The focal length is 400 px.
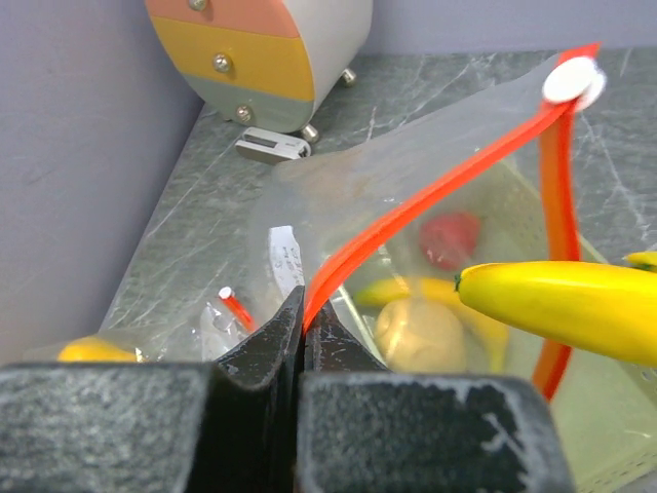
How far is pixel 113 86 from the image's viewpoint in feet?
1.664

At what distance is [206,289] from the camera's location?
484 millimetres

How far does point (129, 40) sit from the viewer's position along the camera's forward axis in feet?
1.730

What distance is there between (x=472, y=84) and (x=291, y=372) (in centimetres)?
60.0

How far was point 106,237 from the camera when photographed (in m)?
0.516

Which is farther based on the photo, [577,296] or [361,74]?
[361,74]

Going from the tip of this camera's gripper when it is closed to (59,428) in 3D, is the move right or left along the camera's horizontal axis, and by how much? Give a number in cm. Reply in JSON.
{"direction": "left", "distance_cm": 2.2}

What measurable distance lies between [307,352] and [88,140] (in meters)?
0.502

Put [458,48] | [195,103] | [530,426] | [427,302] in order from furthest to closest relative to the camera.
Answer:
[195,103] → [458,48] → [427,302] → [530,426]

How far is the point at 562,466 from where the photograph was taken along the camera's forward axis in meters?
0.031

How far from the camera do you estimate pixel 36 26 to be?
407 mm

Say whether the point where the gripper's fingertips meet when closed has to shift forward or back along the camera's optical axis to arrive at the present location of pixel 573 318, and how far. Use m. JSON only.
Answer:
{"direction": "back", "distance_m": 0.028}

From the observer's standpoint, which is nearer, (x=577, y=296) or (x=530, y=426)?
(x=530, y=426)

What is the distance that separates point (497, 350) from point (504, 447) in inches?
15.04

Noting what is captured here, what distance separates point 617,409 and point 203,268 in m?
0.450

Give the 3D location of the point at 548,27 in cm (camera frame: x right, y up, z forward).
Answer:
(31.1, 31.2, 55.9)

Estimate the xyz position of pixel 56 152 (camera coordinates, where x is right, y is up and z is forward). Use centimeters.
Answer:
(-29.9, 10.7, 43.9)

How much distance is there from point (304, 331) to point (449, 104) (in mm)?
539

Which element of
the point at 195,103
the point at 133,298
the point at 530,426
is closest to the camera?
the point at 530,426

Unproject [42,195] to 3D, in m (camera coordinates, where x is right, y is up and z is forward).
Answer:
(-0.306, 0.057, 0.426)

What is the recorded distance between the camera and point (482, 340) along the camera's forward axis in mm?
378

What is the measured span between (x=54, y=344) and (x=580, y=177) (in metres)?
0.637

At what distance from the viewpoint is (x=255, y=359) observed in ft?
0.280

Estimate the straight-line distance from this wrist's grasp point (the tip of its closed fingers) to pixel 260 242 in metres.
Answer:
0.365

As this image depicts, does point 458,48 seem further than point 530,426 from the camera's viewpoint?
Yes

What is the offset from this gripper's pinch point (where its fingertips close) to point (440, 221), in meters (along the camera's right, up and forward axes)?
(0.117, 0.048, 0.272)

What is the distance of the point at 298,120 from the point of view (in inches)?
20.39
